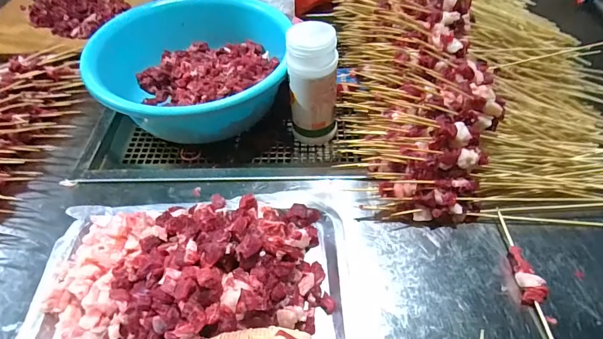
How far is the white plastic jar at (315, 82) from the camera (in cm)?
48.0
